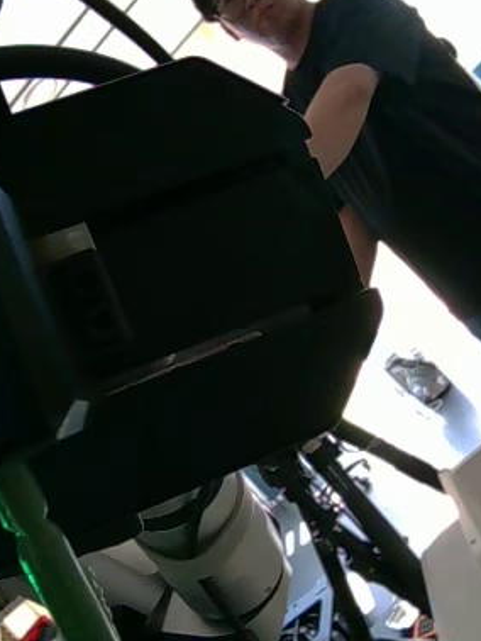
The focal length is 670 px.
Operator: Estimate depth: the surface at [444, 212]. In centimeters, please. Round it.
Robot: Roughly 126 cm.
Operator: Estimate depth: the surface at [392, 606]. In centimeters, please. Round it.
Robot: Roughly 227 cm.
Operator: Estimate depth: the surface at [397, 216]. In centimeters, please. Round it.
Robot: Roughly 130 cm.
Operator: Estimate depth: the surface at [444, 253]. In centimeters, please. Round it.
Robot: Roughly 130 cm.
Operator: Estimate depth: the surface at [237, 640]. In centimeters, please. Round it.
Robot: Roughly 40 cm.
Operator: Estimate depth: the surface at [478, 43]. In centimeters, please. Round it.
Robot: Roughly 426 cm.
